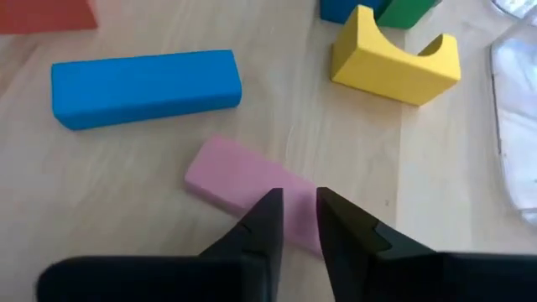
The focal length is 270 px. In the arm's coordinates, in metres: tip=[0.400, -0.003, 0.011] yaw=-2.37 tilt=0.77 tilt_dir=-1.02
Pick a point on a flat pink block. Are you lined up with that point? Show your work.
Flat pink block: at (243, 186)
Spot straight below the gripper: (288, 203)
Error right in the image ≈ -0.021 m
Error up in the image ≈ 0.006 m
Image right, in the arm's axes = (cos(yaw), sin(yaw)) = (cos(-2.37), sin(-2.37)) = (-0.717, -0.697)
Image up, in the arm's axes = (-sin(yaw), cos(yaw)) = (0.697, -0.717)
Move = error right × image right + error up × image up = -0.021 × (-0.717, -0.697) + 0.006 × (0.697, -0.717) = (0.019, 0.010) m
Goal = tip + move = (0.400, -0.003) + (0.019, 0.010) = (0.419, 0.007) m
Distance to move = √(0.019² + 0.010²) = 0.021 m
Lined up (within 0.02 m)? 0.021 ≥ 0.02, so no
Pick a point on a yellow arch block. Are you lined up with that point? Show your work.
Yellow arch block: at (394, 58)
Spot straight below the gripper: (288, 203)
Error right in the image ≈ 0.048 m
Error up in the image ≈ 0.069 m
Image right, in the arm's axes = (cos(yaw), sin(yaw)) = (cos(-2.37), sin(-2.37)) = (-0.717, -0.697)
Image up, in the arm's axes = (-sin(yaw), cos(yaw)) = (0.697, -0.717)
Move = error right × image right + error up × image up = 0.048 × (-0.717, -0.697) + 0.069 × (0.697, -0.717) = (0.014, -0.083) m
Goal = tip + move = (0.400, -0.003) + (0.014, -0.083) = (0.414, -0.086) m
Distance to move = √(0.014² + (-0.083)²) = 0.084 m
Lined up (within 0.02 m)? 0.084 ≥ 0.02, so no
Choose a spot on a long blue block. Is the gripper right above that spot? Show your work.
Long blue block: at (144, 86)
Spot straight below the gripper: (288, 203)
Error right in the image ≈ -0.065 m
Error up in the image ≈ 0.042 m
Image right, in the arm's axes = (cos(yaw), sin(yaw)) = (cos(-2.37), sin(-2.37)) = (-0.717, -0.697)
Image up, in the arm's axes = (-sin(yaw), cos(yaw)) = (0.697, -0.717)
Move = error right × image right + error up × image up = -0.065 × (-0.717, -0.697) + 0.042 × (0.697, -0.717) = (0.076, 0.015) m
Goal = tip + move = (0.400, -0.003) + (0.076, 0.015) = (0.476, 0.012) m
Distance to move = √(0.076² + 0.015²) = 0.077 m
Lined up (within 0.02 m)? 0.077 ≥ 0.02, so no
